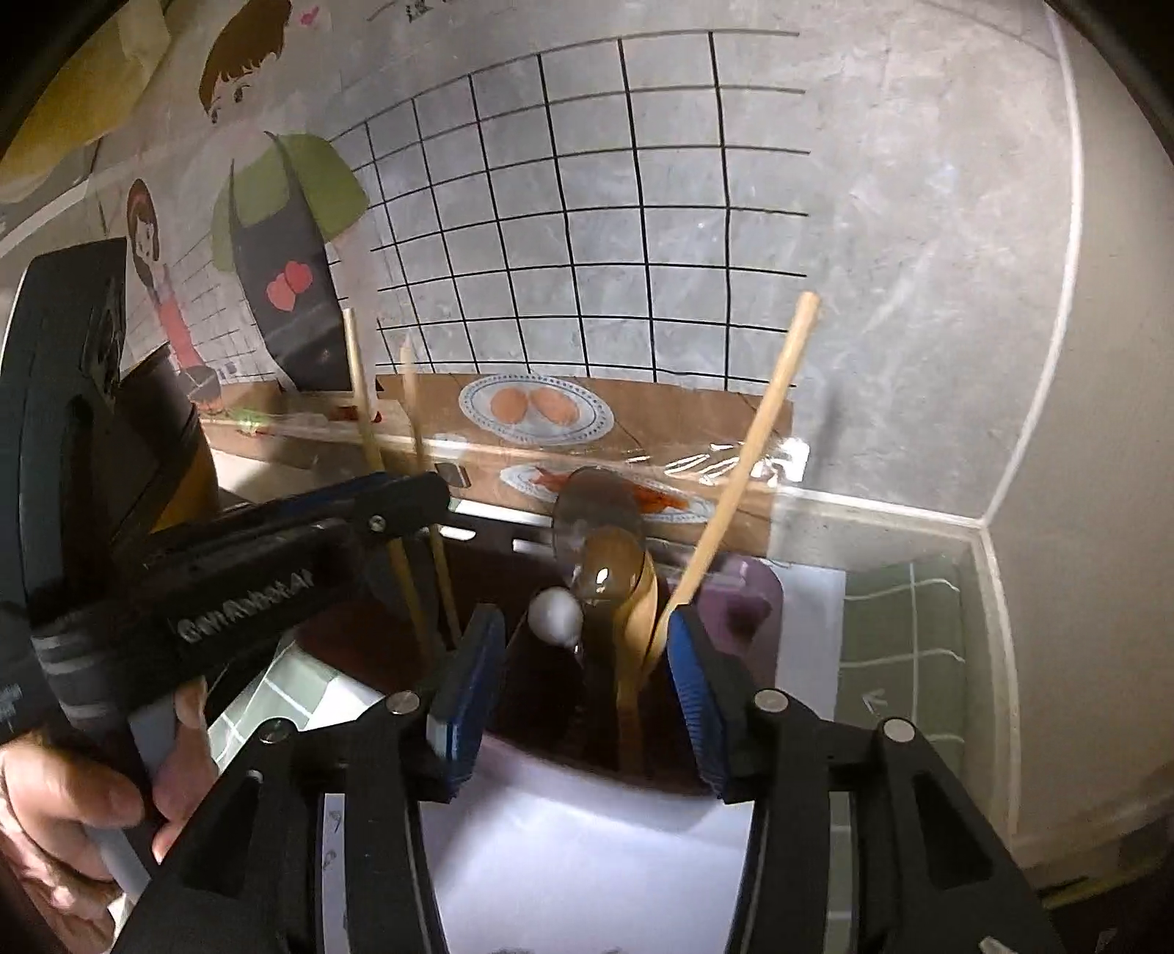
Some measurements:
Before I pick it up, is the small white round-topped utensil wider than 1.7 inches?
No
Say which is more distant from the camera: the cartoon kitchen poster or the small white round-topped utensil. Answer in a sentence.
Of the pair the cartoon kitchen poster and the small white round-topped utensil, the one farther out is the cartoon kitchen poster.
Identify whichever of the white utensil holder and the wooden spoon lies farther from the camera. Answer in a sentence.
Comparing the white utensil holder with the wooden spoon, the object at greater depth is the white utensil holder.
So how far away from us is the green checked cloth in this picture? Answer in a sentence.
In camera coordinates, the green checked cloth has a depth of 8.1 inches.
